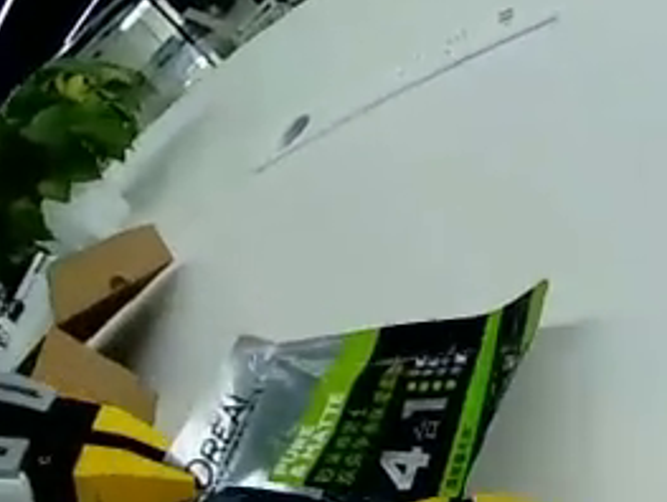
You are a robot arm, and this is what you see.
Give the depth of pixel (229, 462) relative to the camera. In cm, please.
Somewhere near 18.9cm.
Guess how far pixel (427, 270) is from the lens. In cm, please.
Pixel (427, 270) sits about 23.6cm away.
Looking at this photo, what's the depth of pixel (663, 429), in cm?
Its depth is about 12.2cm.
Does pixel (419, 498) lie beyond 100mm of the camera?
Yep.
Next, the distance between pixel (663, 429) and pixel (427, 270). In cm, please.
roughly 13.0cm
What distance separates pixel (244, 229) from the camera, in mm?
Approximately 412mm.
